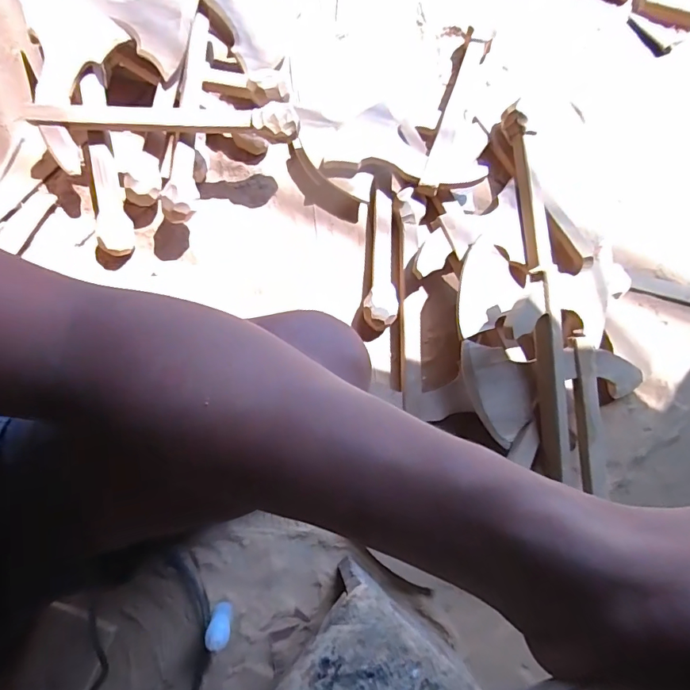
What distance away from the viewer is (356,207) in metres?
0.728

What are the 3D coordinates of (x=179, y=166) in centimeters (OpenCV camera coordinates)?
(-24.2, -26.1, 66.2)

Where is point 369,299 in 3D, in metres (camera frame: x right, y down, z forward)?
(0.036, -0.067, 0.663)

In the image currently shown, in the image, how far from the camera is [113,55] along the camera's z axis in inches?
26.81

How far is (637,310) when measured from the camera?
711 mm

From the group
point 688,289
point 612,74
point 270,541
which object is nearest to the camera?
point 270,541

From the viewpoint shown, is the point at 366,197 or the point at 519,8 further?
the point at 519,8

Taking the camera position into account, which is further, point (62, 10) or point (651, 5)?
point (651, 5)

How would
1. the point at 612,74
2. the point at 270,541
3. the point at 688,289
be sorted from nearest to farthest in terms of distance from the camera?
the point at 270,541 → the point at 688,289 → the point at 612,74

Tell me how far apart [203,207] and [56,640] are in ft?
2.100

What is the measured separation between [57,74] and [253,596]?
0.804 metres

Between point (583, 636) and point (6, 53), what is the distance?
2.988ft

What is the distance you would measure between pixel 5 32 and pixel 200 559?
0.785 metres

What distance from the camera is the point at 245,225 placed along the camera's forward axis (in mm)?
741

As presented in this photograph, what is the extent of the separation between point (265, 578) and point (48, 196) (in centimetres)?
66.3

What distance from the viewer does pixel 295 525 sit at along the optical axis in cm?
63.4

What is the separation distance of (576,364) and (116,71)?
2.737 feet

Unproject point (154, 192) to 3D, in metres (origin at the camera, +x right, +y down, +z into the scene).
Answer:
(-0.284, -0.228, 0.674)

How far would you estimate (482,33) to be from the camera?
0.788m

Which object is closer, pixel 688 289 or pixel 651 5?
pixel 688 289

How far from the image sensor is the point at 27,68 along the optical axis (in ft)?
2.200

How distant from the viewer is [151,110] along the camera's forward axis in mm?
635

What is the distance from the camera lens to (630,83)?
800 millimetres
